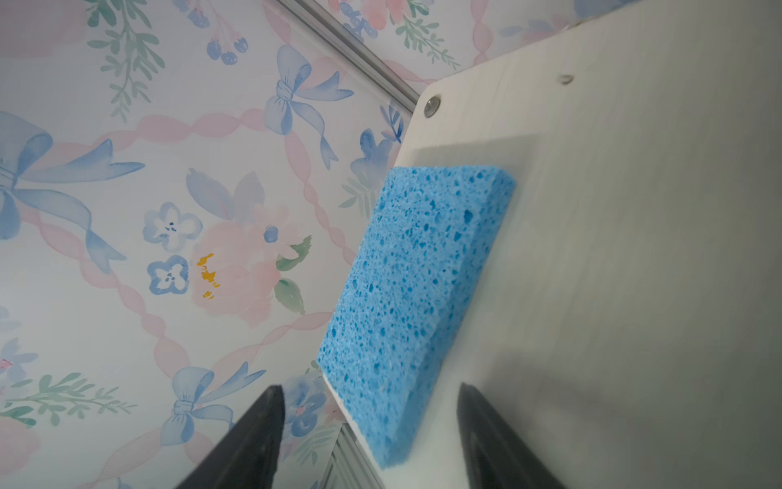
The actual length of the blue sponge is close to 0.12m.
